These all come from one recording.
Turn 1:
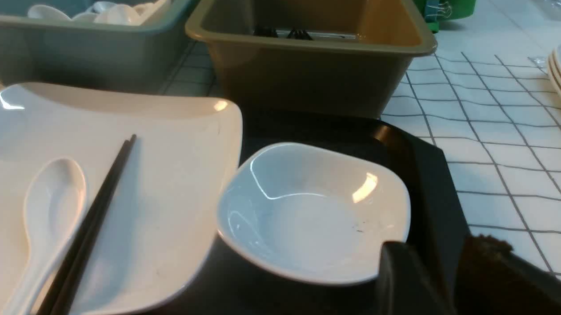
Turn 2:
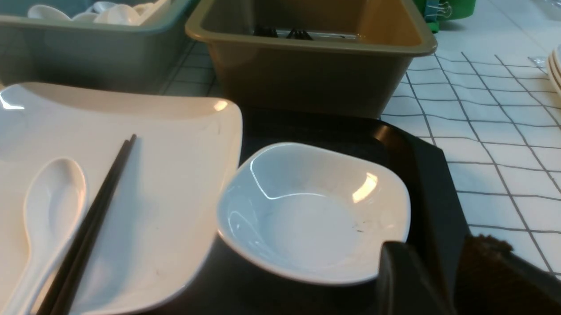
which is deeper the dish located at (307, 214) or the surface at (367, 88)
The surface at (367, 88).
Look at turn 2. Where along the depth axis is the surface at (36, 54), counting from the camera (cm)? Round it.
40 cm.
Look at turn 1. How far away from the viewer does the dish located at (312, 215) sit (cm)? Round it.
31 cm.
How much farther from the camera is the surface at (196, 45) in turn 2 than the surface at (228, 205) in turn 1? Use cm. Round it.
29 cm.
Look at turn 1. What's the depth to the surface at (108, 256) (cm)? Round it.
27 cm.
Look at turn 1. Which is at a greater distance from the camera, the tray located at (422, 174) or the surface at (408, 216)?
The tray located at (422, 174).
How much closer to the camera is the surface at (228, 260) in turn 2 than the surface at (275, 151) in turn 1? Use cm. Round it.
5 cm.
